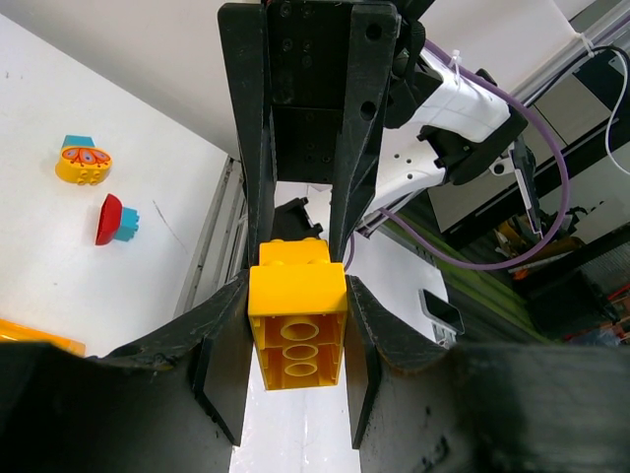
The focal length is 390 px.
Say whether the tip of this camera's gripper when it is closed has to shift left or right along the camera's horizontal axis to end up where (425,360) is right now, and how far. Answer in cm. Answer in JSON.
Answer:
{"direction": "right", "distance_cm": 2.6}

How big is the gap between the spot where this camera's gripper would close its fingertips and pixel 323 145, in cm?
10.5

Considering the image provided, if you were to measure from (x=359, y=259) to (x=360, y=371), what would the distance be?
0.77 meters

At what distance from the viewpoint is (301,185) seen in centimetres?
85.1

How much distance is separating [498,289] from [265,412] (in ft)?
12.19

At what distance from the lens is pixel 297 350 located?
0.15 metres

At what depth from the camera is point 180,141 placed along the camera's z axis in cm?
70.3

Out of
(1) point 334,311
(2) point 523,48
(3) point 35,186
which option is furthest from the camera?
(2) point 523,48

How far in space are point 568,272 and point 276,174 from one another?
14.074ft

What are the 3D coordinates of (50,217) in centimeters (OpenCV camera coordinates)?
(-32.3, -2.8, 46.8)

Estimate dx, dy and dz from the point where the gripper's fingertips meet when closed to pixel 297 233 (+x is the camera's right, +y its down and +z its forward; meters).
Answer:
(-0.018, -0.026, 0.384)

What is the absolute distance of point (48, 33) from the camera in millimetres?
650

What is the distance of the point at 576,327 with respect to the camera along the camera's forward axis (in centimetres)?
356.1

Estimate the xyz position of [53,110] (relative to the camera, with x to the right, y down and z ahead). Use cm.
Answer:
(-38.2, -18.9, 55.9)

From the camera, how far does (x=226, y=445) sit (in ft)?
0.34

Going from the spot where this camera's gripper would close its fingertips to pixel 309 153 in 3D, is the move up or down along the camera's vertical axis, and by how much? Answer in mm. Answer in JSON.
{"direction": "up", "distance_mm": 68}

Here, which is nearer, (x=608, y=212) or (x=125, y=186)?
(x=125, y=186)

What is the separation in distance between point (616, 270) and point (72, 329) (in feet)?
14.32

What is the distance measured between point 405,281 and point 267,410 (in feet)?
1.71

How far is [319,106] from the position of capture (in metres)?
0.21

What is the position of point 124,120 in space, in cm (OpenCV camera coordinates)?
(-31.7, -19.9, 63.9)

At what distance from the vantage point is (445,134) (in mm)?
517

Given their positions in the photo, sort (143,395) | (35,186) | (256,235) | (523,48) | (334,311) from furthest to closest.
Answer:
1. (523,48)
2. (35,186)
3. (256,235)
4. (334,311)
5. (143,395)

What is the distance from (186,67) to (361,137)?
63.4cm

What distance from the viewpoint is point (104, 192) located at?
536mm

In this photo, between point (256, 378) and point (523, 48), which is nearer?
point (256, 378)

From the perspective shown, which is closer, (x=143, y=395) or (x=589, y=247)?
(x=143, y=395)
